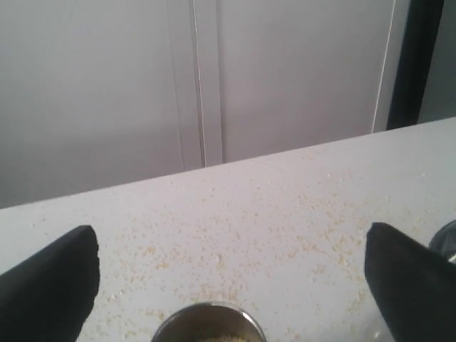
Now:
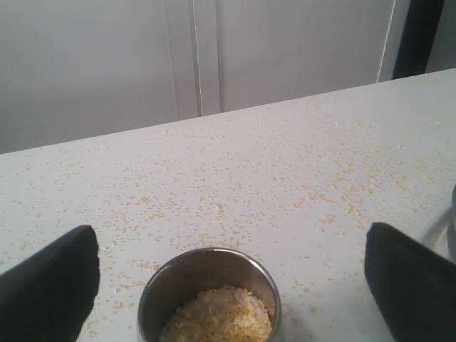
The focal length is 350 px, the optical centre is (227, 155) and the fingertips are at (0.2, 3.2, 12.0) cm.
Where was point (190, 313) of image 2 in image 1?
out of view
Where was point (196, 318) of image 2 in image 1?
out of view
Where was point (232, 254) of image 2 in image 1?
[228, 308]
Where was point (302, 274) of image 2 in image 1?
[294, 322]
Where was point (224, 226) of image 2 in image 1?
[224, 276]
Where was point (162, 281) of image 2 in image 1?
[167, 332]
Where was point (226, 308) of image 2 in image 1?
out of view
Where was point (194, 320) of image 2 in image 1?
out of view
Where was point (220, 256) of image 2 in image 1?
[217, 310]
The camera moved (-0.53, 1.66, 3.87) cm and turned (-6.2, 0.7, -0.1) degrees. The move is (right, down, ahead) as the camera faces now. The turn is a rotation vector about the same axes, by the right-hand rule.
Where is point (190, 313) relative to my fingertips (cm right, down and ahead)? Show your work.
In image 1: out of view, so can't triangulate
Depth ≈ 19.5 cm
Right of the camera = (x − centre x) × depth / focal length = (190 − 227) × 19.5 / 350 = -2.1 cm
Down from the camera = (y − centre y) × depth / focal length = (313 − 155) × 19.5 / 350 = 8.8 cm
Offset = (right, down, depth) − fingertips = (-2.1, 8.8, 19.5) − (0.2, 3.2, 12.0) = (-2.3, 5.6, 7.5) cm
Would the fingertips close on that exact spot? no
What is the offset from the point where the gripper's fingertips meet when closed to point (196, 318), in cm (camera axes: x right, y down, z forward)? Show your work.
In image 1: out of view, so can't triangulate
Depth ≈ 19.1 cm
Right of the camera = (x − centre x) × depth / focal length = (196 − 227) × 19.1 / 350 = -1.7 cm
Down from the camera = (y − centre y) × depth / focal length = (318 − 155) × 19.1 / 350 = 8.9 cm
Offset = (right, down, depth) − fingertips = (-1.7, 8.9, 19.1) − (0.2, 3.2, 12.0) = (-1.9, 5.7, 7.1) cm
Would the fingertips close on that exact spot? no
